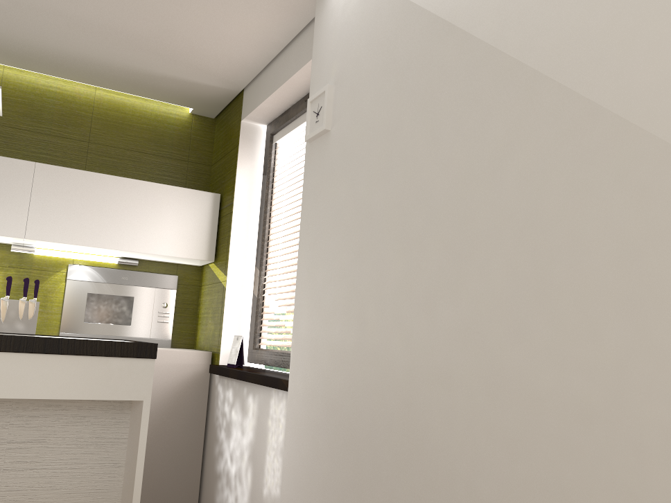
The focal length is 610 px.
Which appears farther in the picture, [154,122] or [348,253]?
[154,122]

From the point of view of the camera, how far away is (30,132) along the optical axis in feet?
12.1

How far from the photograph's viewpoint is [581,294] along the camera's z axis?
3.94 feet

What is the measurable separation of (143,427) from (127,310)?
1.87 m

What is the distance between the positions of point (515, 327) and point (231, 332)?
245cm

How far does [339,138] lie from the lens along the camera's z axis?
2243 mm

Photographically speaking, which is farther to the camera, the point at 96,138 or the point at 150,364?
the point at 96,138

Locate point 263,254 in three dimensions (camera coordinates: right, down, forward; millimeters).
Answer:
(-423, 18, 3590)

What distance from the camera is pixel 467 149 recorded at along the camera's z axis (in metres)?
1.57

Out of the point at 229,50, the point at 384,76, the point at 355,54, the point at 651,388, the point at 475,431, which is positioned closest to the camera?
the point at 651,388

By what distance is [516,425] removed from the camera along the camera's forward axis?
131 centimetres

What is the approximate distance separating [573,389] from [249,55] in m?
2.63

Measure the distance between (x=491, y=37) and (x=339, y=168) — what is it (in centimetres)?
81

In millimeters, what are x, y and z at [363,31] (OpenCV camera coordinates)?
(100, -782, 2178)

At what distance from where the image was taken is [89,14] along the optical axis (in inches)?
116

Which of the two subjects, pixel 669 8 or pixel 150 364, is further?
pixel 150 364

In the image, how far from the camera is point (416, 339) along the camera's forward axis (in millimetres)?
1668

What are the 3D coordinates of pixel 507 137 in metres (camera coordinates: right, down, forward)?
(0.40, -0.27, 1.44)

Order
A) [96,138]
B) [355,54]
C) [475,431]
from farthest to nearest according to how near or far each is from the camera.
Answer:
[96,138] → [355,54] → [475,431]

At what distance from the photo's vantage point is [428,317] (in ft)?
5.35

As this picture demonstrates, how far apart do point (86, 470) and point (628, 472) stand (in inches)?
71.8

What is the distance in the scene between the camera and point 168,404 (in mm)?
3455

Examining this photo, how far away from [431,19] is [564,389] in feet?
3.70
